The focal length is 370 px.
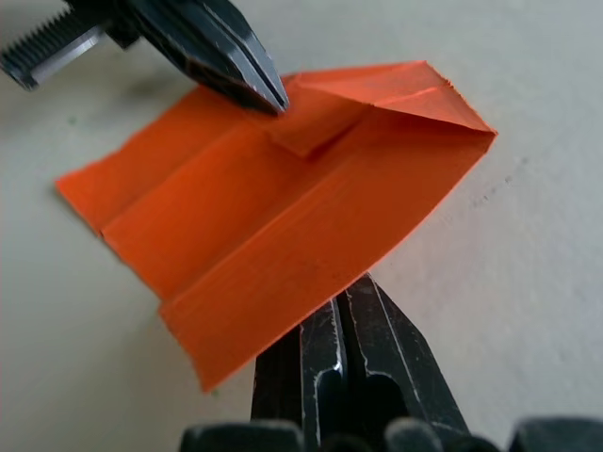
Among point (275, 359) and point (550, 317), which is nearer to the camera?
point (275, 359)

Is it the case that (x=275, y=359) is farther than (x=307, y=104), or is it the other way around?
(x=307, y=104)

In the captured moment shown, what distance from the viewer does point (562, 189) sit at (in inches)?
4.49

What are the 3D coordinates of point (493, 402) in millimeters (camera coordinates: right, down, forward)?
(46, 43, 88)

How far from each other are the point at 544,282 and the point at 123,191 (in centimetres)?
14.7

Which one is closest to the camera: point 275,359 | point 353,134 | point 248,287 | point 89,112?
point 275,359

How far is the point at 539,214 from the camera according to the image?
4.36 inches

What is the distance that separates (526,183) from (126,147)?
6.00 inches

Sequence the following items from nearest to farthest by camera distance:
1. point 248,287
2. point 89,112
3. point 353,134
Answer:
point 248,287
point 353,134
point 89,112

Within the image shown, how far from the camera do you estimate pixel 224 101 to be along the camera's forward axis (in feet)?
0.520

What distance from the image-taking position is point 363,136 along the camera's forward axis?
4.65 inches

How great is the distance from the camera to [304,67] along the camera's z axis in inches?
6.10

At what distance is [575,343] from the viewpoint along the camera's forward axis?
0.306 ft

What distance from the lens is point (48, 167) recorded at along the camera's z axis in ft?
0.503

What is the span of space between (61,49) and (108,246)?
81 millimetres

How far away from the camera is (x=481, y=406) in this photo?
88 millimetres

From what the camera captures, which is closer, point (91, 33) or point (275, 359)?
point (275, 359)

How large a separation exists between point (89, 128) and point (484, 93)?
163 millimetres

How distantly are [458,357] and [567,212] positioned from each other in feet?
0.191

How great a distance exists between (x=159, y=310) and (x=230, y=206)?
42mm

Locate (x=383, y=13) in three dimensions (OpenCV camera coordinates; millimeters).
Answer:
(37, -95, 166)

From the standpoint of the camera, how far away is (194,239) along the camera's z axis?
12.7cm

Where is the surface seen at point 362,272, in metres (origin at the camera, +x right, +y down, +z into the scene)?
(0.012, 0.010, 0.072)
